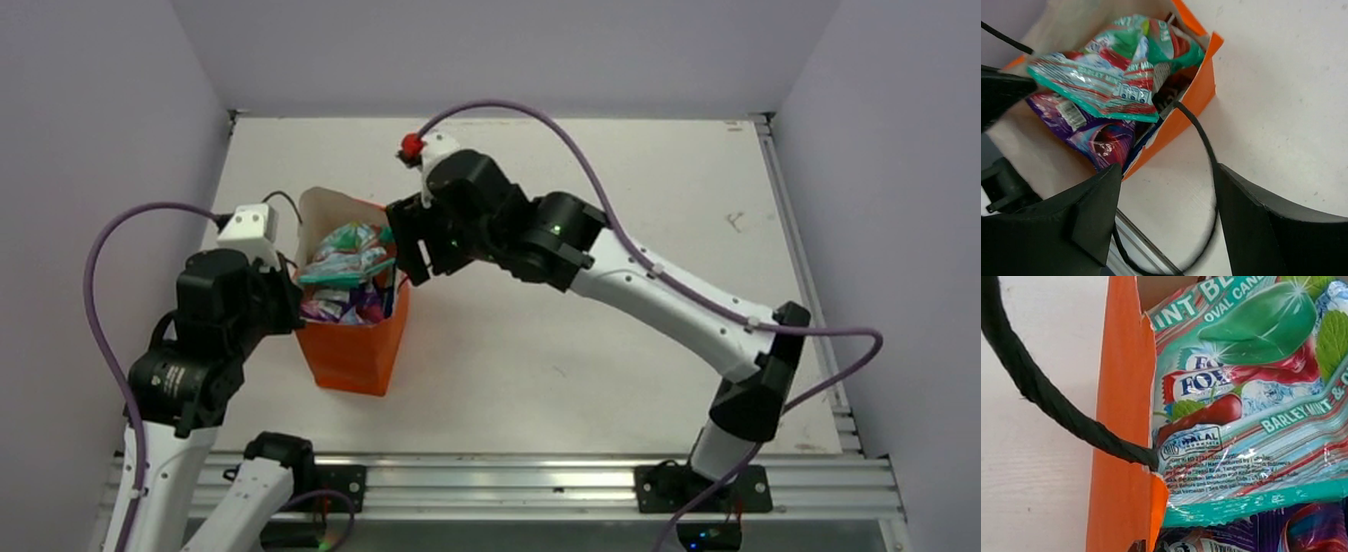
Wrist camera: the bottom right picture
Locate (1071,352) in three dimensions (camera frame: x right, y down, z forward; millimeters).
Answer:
(-85, -55, 416)

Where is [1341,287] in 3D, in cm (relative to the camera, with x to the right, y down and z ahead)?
(6.7, -4.7, 17.0)

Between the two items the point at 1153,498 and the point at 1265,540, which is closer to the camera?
the point at 1153,498

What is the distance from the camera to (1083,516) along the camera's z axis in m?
0.374

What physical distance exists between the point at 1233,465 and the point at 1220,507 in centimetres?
1.5

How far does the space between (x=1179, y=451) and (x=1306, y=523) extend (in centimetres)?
9.0

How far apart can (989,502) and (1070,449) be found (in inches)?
3.21

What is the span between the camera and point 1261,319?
0.185 meters

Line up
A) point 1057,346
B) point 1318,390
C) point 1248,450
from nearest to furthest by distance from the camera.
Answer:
point 1248,450 < point 1318,390 < point 1057,346

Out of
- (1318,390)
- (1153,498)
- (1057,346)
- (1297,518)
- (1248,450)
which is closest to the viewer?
(1153,498)

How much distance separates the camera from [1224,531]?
17.7cm

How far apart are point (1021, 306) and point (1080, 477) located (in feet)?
0.553

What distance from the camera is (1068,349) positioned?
41.6 cm

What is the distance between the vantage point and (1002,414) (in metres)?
0.392

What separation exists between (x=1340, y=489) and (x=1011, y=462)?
303 millimetres

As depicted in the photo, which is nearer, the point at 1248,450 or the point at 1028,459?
the point at 1248,450

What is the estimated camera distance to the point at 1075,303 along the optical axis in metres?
0.430

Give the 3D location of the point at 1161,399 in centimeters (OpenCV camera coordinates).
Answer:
(-0.1, -0.5, 17.2)

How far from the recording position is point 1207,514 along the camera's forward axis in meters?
0.135

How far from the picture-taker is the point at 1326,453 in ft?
0.503

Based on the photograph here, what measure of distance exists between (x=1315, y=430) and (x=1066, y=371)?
0.962ft

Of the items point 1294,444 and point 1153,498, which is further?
point 1294,444

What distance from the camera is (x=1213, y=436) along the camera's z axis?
145 millimetres
